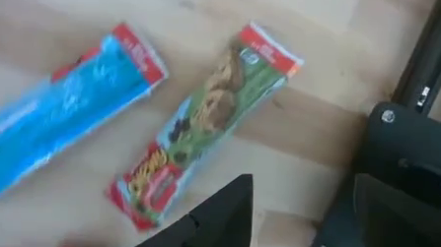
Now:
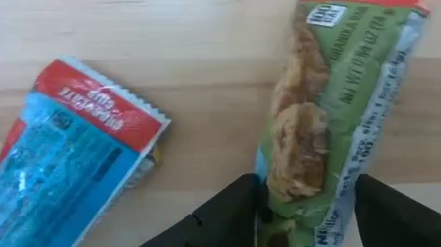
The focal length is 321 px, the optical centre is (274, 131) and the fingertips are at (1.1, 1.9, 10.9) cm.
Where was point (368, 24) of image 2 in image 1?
[266, 72]
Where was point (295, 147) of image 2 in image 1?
[215, 109]
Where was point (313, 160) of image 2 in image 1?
[221, 117]
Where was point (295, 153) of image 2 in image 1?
[214, 111]
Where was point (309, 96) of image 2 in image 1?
[231, 89]
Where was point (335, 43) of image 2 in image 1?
[251, 73]
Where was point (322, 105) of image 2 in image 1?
[236, 95]
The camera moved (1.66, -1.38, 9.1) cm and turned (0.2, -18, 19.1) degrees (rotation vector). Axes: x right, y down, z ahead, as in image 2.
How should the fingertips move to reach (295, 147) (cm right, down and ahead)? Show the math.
Same point in image 1: (215, 109)
Lens distortion: small
Corrected for the turn = (215, 109) rotated by (-0.2, 18, -19.1) degrees = (311, 114)
Disparity in y = 114 - 147 = -33 px
Pixels from centre = 114 - 131 = -17 px
Depth = (focal length * move down - pixels from centre * move ahead) / disparity = (321 * (-1.38) - (-17) * 9.1) / (-33) = (-442.98 - (-154.7)) / (-33) = -288.28 / (-33) = 8.7 cm
Right of the camera = (x - centre x) * depth / focal length = (295 - 274) * 8.7 / 321 = 0.6 cm
Down from the camera = (y - centre y) * depth / focal length = (147 - 131) * 8.7 / 321 = 0.4 cm
From the fingertips = (right, down, depth) - fingertips = (0.6, 0.4, 8.7) - (1.1, 1.9, 10.9) = (-0.5, -1.5, -2.2) cm
Between the fingers? no
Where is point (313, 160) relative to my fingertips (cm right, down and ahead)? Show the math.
Same point in image 1: (221, 117)
Lens distortion: small
Corrected for the turn = (221, 117) rotated by (-0.2, 18, -19.1) degrees = (319, 119)
Disparity in y = 119 - 160 = -41 px
Pixels from centre = 119 - 131 = -12 px
Depth = (focal length * move down - pixels from centre * move ahead) / disparity = (321 * (-1.38) - (-12) * 9.1) / (-41) = (-442.98 - (-109.2)) / (-41) = -333.78 / (-41) = 8.1 cm
Right of the camera = (x - centre x) * depth / focal length = (313 - 274) * 8.1 / 321 = 1.0 cm
Down from the camera = (y - centre y) * depth / focal length = (160 - 131) * 8.1 / 321 = 0.7 cm
From the fingertips = (right, down, depth) - fingertips = (1.0, 0.7, 8.1) - (1.1, 1.9, 10.9) = (-0.1, -1.2, -2.8) cm
Between the fingers? no
